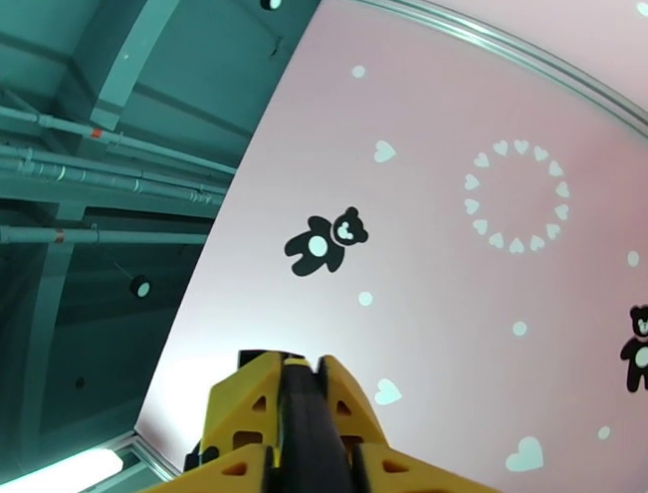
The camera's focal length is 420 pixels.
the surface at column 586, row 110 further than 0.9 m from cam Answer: no
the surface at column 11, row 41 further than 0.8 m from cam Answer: yes
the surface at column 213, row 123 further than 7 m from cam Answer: no
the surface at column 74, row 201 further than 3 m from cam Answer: no
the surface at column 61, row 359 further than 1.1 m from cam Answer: yes
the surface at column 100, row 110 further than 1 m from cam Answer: yes
